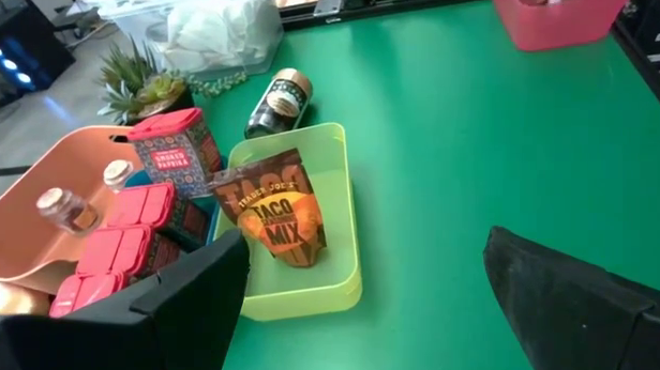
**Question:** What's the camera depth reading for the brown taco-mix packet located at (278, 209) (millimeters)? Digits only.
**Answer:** 298

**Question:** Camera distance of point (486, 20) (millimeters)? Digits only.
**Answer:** 555

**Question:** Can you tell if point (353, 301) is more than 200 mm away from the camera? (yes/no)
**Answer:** Yes

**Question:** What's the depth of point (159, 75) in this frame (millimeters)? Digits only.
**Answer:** 509

